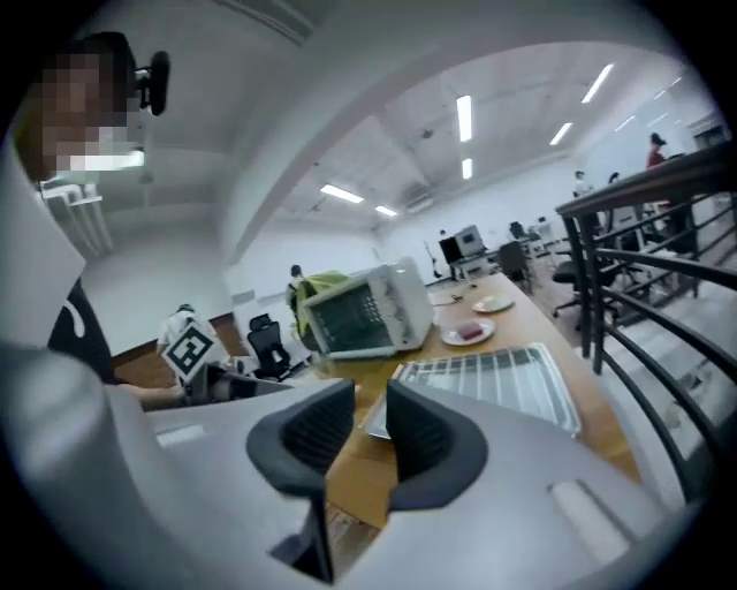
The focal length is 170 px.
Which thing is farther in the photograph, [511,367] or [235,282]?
[235,282]

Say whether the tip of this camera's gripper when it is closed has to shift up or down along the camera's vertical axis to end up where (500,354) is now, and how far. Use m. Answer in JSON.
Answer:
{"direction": "down", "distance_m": 0.067}

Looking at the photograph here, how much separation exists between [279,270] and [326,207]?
1993mm

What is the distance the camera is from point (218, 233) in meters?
2.211

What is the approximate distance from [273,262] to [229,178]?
1.633 meters

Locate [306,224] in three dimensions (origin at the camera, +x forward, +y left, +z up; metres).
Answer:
(3.866, 1.512, 1.703)

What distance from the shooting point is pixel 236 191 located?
166.3 centimetres

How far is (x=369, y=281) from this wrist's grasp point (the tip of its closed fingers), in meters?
0.394

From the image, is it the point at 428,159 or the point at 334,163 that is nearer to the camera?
the point at 334,163

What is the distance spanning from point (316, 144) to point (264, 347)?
2337 millimetres

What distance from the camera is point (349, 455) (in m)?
0.231

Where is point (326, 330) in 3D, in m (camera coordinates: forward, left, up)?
(0.732, 0.188, -0.152)

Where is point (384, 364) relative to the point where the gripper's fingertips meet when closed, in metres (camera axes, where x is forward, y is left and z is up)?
(0.408, -0.050, -0.162)

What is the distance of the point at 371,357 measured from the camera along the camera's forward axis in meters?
0.598

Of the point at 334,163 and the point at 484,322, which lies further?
the point at 334,163

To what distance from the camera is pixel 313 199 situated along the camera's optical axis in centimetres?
350.1

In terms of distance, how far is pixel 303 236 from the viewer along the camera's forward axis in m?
3.713

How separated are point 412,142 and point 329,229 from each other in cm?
285.8

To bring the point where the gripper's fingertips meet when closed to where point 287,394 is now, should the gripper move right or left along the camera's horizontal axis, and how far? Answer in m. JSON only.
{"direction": "left", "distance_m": 0.034}

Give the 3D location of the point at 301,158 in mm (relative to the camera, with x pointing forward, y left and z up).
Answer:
(1149, 561, 1115)

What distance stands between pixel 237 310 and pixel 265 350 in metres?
0.905

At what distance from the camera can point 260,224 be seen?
1788 mm

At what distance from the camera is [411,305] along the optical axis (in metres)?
0.498

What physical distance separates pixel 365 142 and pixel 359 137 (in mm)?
176

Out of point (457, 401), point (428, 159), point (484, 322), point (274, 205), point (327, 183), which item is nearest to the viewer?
point (457, 401)

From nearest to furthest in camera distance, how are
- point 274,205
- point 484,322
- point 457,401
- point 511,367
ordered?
point 457,401, point 511,367, point 484,322, point 274,205

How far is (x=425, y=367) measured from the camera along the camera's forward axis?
0.396 metres
